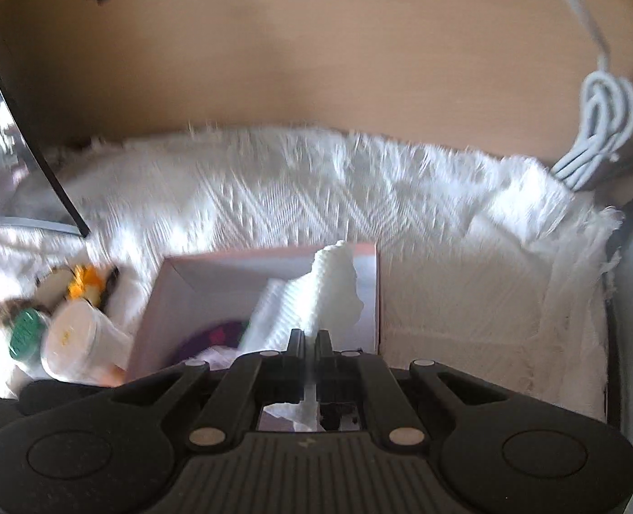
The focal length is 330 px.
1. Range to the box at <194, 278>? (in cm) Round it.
32
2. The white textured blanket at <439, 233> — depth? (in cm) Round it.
31
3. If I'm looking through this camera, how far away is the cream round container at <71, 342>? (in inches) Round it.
9
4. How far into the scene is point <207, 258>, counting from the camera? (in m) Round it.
0.29
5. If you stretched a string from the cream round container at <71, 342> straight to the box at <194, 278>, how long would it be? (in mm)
136
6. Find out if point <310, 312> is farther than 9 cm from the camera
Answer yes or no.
Yes.
